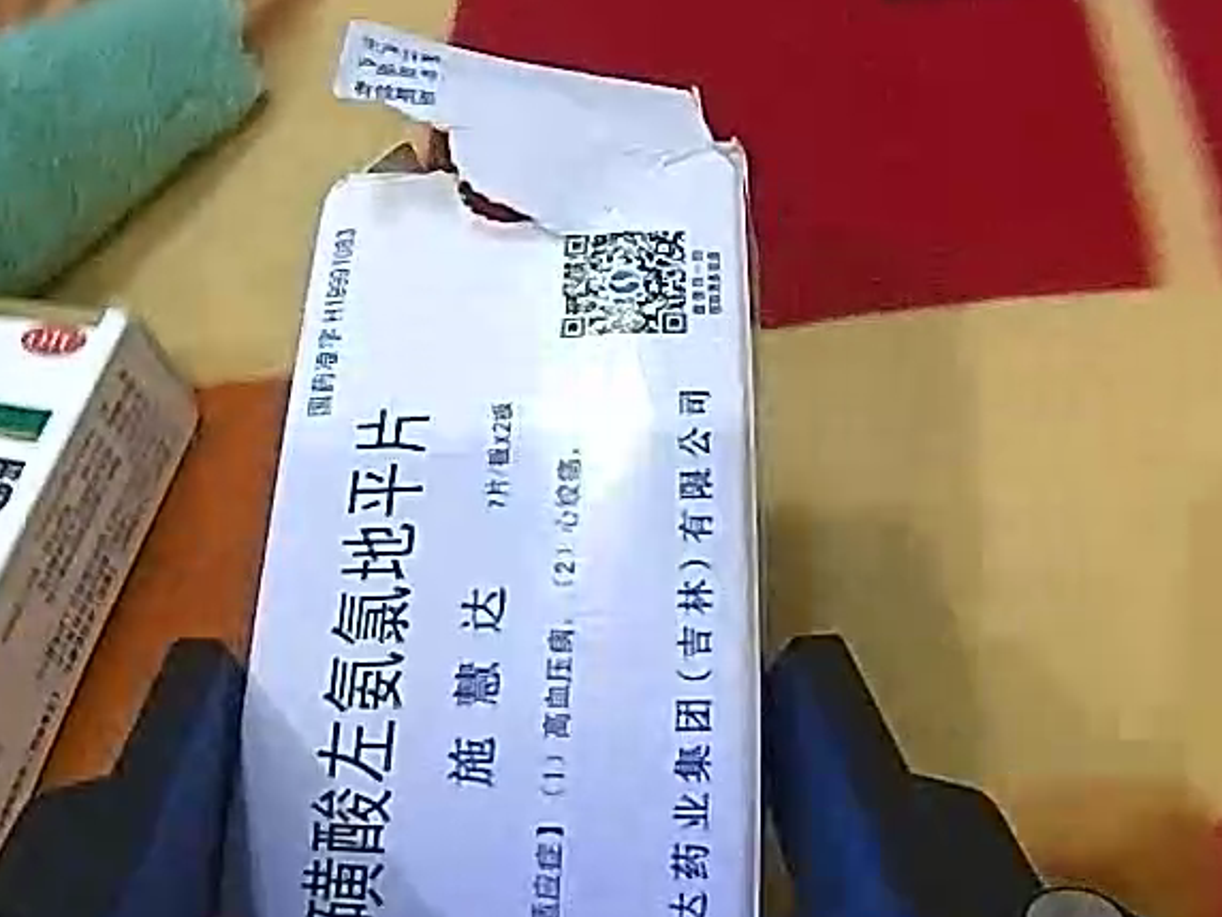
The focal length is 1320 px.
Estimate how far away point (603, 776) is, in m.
0.102
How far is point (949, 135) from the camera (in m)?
0.213
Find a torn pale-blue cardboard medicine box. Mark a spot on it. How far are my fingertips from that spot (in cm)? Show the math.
Where the fingertips would meet: at (491, 707), depth ≈ 12.9 cm
Torn pale-blue cardboard medicine box: at (522, 661), depth ≈ 10.9 cm
Ahead = object depth - fingertip depth = 10.9 - 12.9 = -2.0 cm
Right of the fingertips ≈ 0.2 cm
Down from the fingertips ≈ -1.0 cm
Distance = sqrt(ahead^2 + right^2 + down^2) = sqrt((-2.0)^2 + 0.2^2 + (-1.0)^2) = 2.2 cm
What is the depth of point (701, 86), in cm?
23.6
